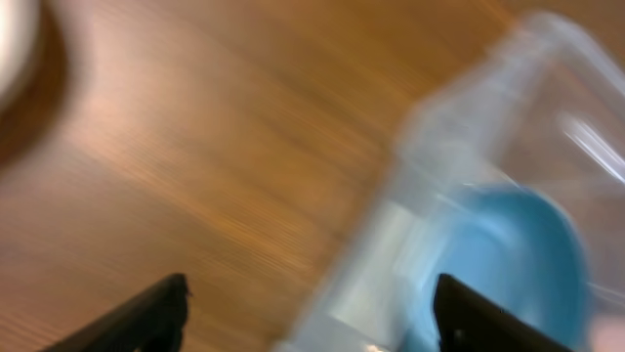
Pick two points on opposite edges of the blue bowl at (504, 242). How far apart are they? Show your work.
True span ≈ 17.2 cm
Edge pixels: (415, 269), (585, 266)
Apparent span = √((585 − 415)² + (269 − 266)²) = 170 px
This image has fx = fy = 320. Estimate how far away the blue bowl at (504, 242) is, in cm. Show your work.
Depth = focal length × true span ÷ apparent span = 320 × 17.2 ÷ 170 = 32.4 cm
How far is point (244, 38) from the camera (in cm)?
28.5
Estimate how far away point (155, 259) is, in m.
0.255
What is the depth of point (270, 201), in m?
0.284
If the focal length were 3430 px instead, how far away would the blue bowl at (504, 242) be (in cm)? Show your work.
Depth = focal length × true span ÷ apparent span = 3430 × 17.2 ÷ 170 = 347.0 cm
